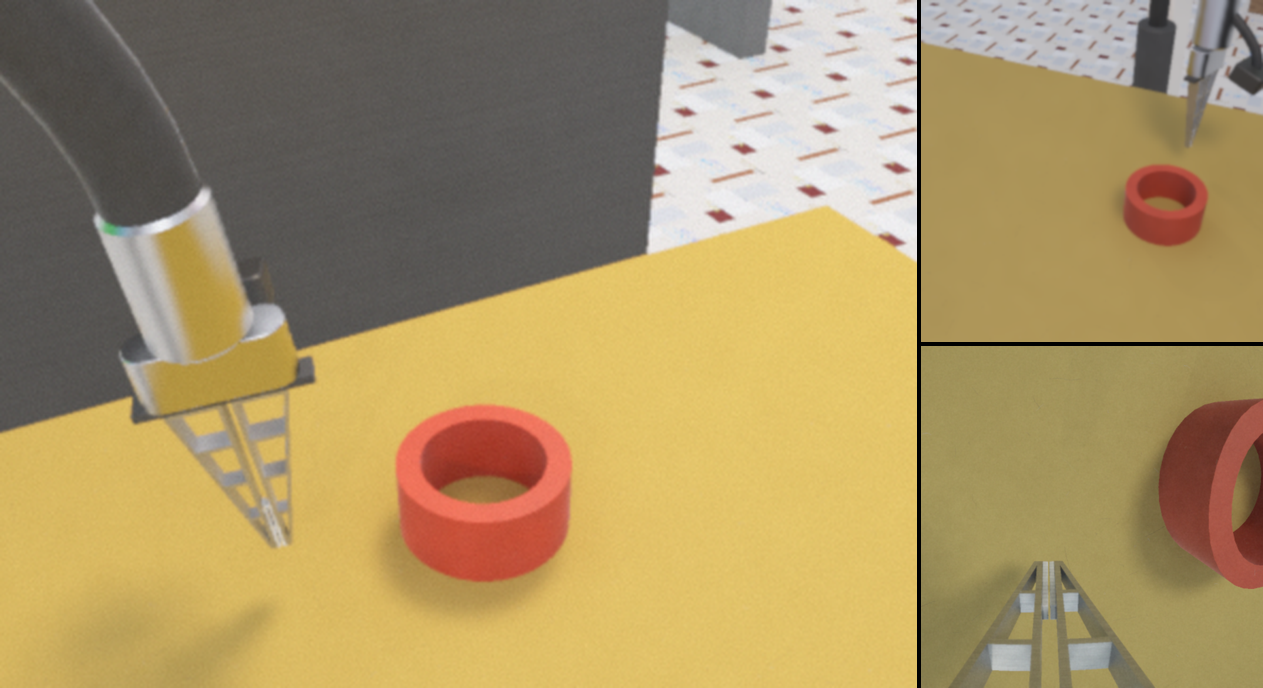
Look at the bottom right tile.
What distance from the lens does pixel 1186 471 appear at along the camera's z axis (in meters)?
0.142

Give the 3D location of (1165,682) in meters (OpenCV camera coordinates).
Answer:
(0.069, 0.141, 0.224)

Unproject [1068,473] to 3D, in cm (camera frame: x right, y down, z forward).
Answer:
(-1.2, -2.3, 15.2)

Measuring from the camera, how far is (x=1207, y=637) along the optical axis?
22.1cm

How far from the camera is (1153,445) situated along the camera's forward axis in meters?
0.162

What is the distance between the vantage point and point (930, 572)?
144 mm

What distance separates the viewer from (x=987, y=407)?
0.132 m

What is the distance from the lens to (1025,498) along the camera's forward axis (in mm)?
149

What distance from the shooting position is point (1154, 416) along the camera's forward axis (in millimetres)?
157

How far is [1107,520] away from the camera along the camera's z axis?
0.543ft

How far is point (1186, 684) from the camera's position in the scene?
0.770 feet
